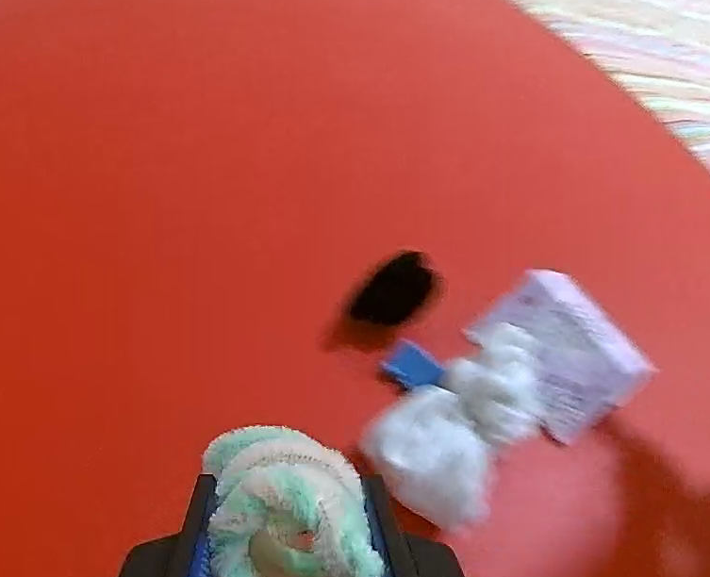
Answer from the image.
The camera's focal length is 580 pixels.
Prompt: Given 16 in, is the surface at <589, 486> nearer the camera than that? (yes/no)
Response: Yes

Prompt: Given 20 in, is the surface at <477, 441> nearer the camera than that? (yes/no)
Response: Yes

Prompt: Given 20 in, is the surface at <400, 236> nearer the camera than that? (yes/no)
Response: Yes

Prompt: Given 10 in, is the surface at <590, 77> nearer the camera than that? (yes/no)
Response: No

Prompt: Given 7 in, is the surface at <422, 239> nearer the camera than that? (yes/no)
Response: No

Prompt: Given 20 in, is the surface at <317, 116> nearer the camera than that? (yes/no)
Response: Yes

